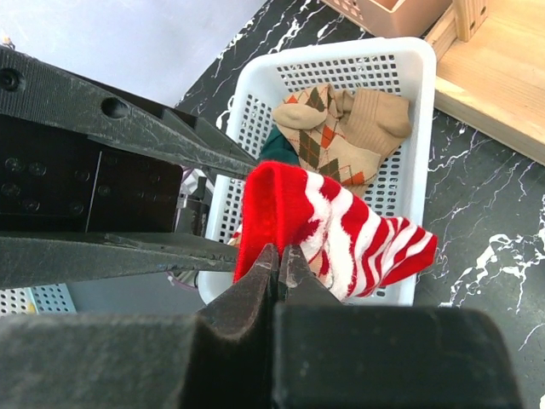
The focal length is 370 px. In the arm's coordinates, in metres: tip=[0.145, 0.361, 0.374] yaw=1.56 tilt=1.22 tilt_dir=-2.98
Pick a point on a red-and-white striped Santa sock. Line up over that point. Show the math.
Red-and-white striped Santa sock: at (371, 249)
Spot straight below the gripper: (396, 294)
Gap right in the image ≈ 0.024 m (measured parallel to the ground, though from here the point appears left of the landing spot)
Gap up in the image ≈ 0.008 m
Image right, in the arm's axes = (cos(yaw), sin(yaw)) = (cos(1.56), sin(1.56)) = (0.011, 1.000)
Image up, in the arm's axes = (-sin(yaw), cos(yaw)) = (-1.000, 0.011)
Move = gap right · image right + gap up · image up = 0.024 · (0.011, 1.000) + 0.008 · (-1.000, 0.011) = (-0.008, 0.024) m
Target = tip + move = (0.145, 0.361) + (-0.008, 0.024) = (0.137, 0.385) m
Length of the move = √((-0.008)² + 0.024²) = 0.025 m
Lined up before the move (within 0.02 m)? 0.025 ≥ 0.02, so no
